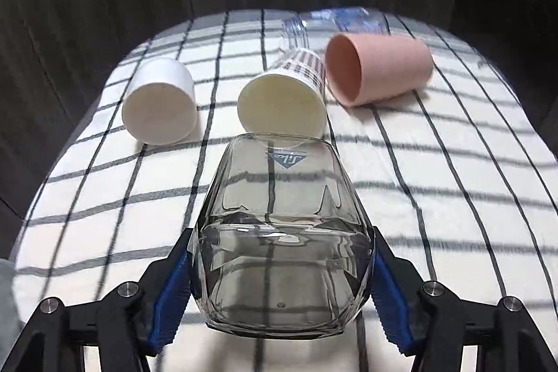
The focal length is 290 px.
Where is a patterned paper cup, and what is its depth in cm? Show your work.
Pixel: (284, 100)
Opposite edges: (243, 88), (323, 94)
Size in the image = sqrt((323 - 243)^2 + (94 - 88)^2) = 80 px
Real size ≈ 6.3 cm
Depth = focal length * real size / size in the image = 290 * 6.3 / 80 = 22.8 cm
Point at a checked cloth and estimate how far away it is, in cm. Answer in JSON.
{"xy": [449, 168], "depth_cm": 23.7}
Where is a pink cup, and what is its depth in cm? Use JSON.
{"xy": [368, 68], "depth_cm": 24.7}
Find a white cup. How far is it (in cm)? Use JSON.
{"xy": [160, 113], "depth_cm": 23.6}
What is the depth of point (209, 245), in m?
0.088
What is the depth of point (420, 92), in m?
0.315
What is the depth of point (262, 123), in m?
0.242
